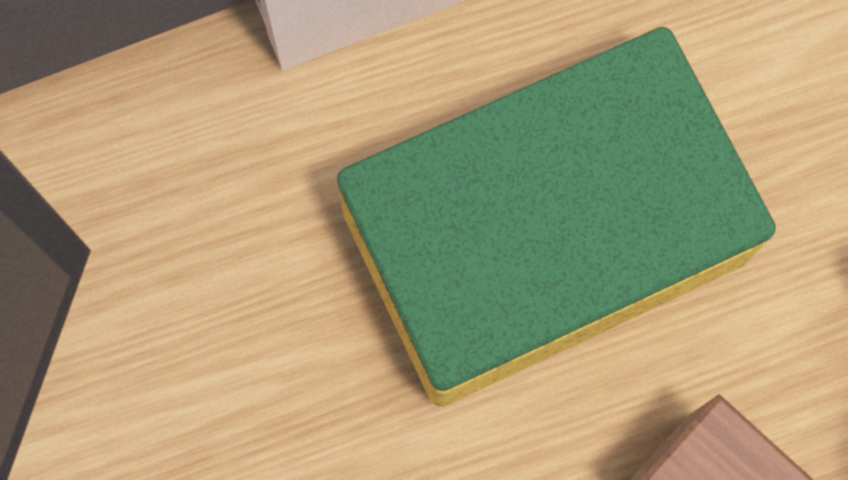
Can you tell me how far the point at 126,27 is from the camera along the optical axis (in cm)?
44.7

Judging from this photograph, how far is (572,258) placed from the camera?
0.418 metres

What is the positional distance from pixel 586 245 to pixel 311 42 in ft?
0.347

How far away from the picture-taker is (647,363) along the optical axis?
1.484 feet

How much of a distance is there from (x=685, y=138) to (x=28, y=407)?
0.625 ft

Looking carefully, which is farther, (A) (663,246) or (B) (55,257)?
(A) (663,246)

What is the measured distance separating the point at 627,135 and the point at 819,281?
0.081 m

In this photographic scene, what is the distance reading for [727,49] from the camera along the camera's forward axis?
47.5 centimetres

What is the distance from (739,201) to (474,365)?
86mm

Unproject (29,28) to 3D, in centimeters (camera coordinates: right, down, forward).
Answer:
(-10.8, -5.8, 42.2)

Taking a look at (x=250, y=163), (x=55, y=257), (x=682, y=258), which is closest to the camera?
(x=55, y=257)

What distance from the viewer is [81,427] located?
1.466 feet

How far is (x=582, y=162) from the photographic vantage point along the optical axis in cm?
42.4

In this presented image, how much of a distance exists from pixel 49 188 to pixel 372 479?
0.130 m

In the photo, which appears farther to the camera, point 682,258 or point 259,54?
point 259,54

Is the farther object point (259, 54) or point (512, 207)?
point (259, 54)

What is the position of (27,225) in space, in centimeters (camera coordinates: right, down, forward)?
(-8.0, -0.3, 31.0)

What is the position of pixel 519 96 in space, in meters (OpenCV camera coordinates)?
(0.026, -0.040, 0.428)

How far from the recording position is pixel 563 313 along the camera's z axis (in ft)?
1.359

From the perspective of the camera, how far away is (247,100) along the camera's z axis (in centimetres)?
47.0

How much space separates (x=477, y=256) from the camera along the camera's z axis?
418mm

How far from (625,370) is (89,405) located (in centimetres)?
15.6

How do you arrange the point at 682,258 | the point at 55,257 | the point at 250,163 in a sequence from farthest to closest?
the point at 250,163, the point at 682,258, the point at 55,257
